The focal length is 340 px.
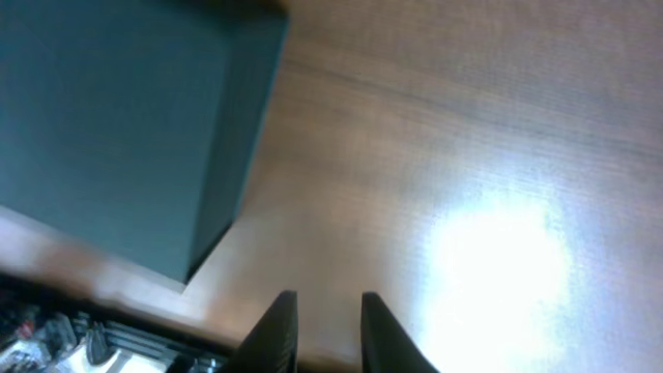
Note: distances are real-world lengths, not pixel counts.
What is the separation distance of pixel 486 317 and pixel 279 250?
0.627 ft

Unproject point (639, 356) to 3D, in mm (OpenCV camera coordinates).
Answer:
(259, 143, 278)

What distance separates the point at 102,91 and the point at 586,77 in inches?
10.18

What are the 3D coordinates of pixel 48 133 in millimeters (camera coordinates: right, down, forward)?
(-152, -28, 180)

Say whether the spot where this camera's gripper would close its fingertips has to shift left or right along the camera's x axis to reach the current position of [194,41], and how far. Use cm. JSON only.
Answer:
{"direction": "left", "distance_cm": 5.7}

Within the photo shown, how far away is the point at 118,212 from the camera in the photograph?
0.200m

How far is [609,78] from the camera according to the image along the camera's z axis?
187 millimetres

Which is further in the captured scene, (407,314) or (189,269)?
(407,314)

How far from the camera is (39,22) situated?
15.0cm

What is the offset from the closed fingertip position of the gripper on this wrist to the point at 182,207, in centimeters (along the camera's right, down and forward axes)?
(-8.2, -2.2, 9.4)

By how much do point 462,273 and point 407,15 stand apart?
0.199 metres

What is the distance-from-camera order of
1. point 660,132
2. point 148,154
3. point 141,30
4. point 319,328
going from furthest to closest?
point 319,328
point 660,132
point 148,154
point 141,30

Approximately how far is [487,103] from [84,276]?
44.9 cm

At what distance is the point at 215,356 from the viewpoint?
40.0cm

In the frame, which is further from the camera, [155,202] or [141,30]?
[155,202]

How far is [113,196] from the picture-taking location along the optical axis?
7.63 inches

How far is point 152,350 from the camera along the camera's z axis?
0.415 meters

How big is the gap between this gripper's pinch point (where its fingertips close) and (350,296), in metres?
0.230

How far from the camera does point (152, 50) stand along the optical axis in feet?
0.479

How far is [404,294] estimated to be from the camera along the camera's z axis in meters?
0.298

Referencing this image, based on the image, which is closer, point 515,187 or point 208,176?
point 208,176

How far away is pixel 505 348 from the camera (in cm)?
30.6

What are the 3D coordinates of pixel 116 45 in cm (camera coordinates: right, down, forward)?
(-9.4, -6.2, 14.8)

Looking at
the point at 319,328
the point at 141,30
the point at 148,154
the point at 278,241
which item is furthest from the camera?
the point at 319,328

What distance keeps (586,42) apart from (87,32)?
250 millimetres

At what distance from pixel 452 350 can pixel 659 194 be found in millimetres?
209

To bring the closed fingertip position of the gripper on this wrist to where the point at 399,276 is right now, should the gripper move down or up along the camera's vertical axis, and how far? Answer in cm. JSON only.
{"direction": "down", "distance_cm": 4.3}
